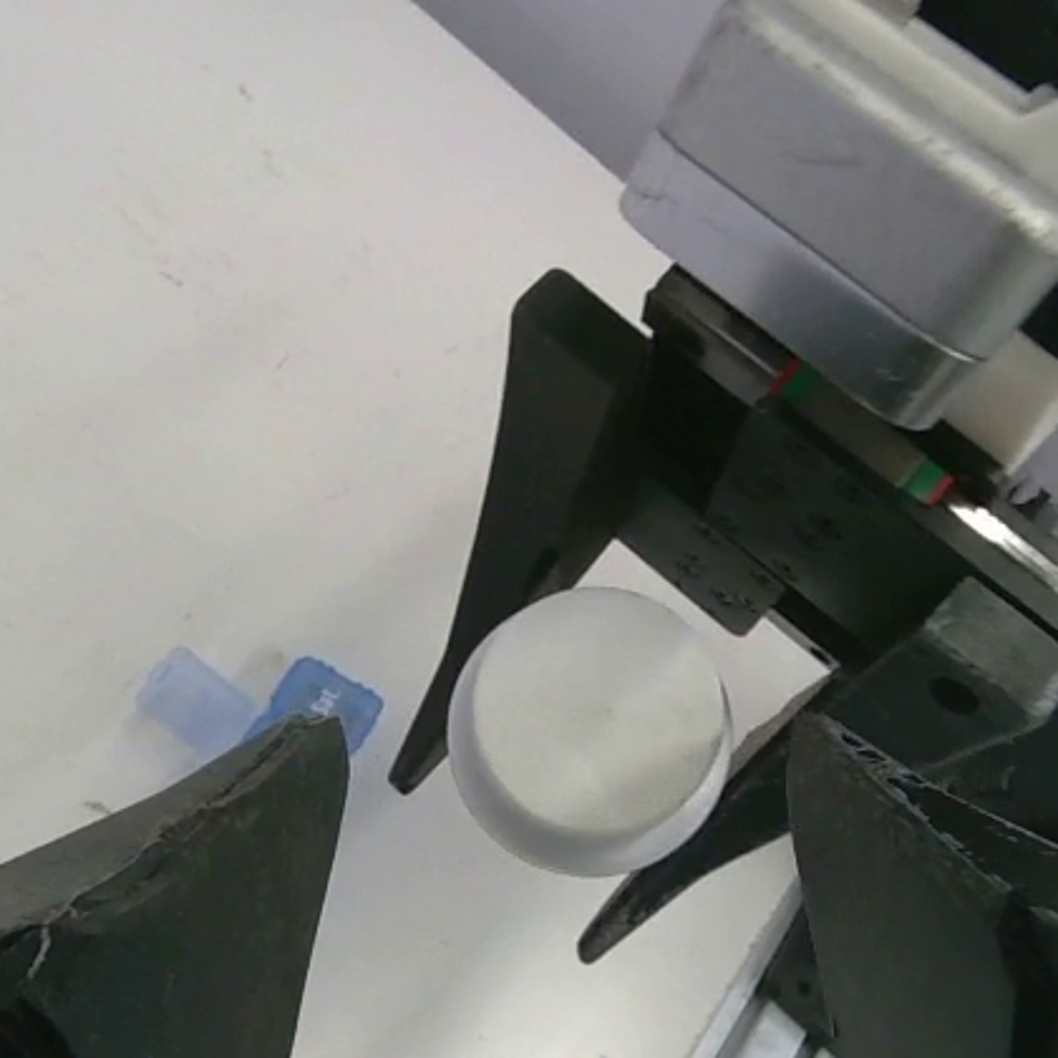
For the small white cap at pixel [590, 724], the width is 4.4 centimeters.
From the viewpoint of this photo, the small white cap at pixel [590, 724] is 15.3 centimeters away.
